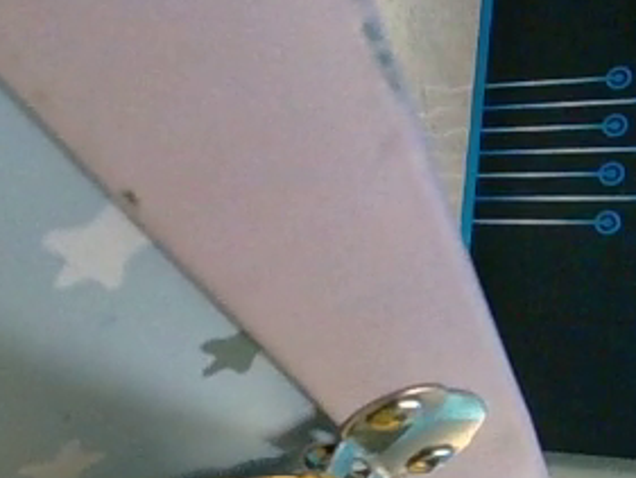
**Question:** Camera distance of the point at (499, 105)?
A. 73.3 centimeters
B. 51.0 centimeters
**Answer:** A.

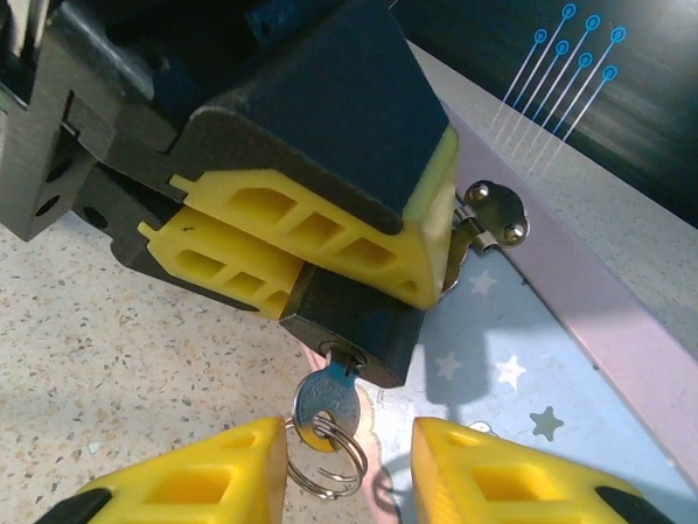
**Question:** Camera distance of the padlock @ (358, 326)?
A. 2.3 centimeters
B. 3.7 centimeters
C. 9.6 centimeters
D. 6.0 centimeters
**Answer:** C.

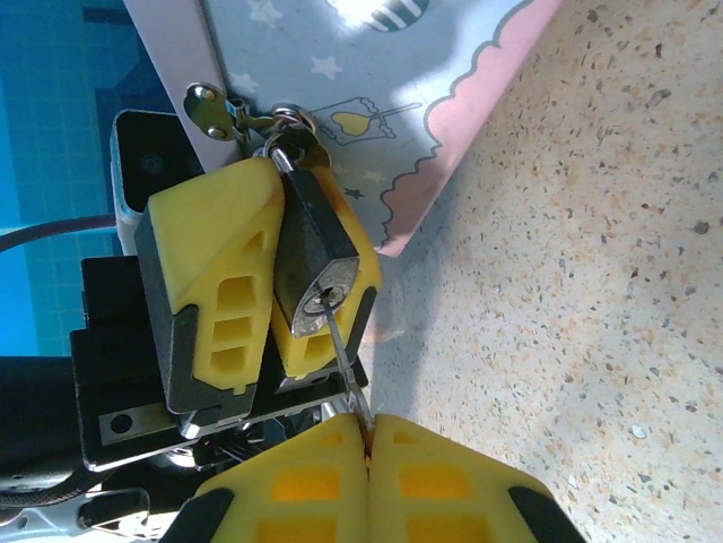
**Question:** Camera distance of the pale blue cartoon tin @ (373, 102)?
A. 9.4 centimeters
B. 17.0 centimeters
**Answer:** A.

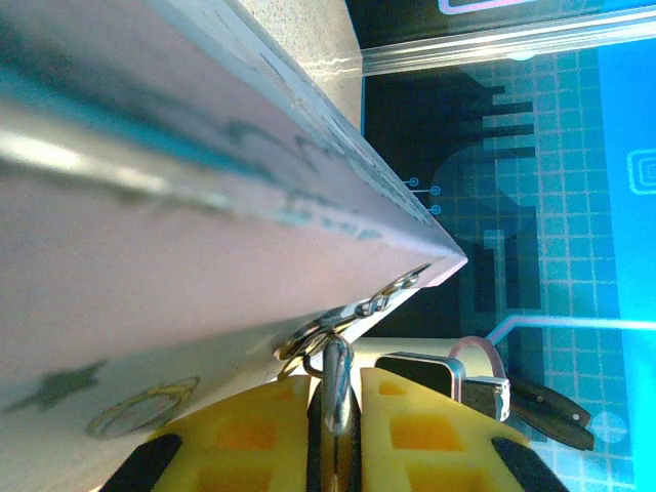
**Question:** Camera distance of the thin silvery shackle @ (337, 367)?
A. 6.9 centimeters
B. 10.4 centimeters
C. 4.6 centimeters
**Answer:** A.

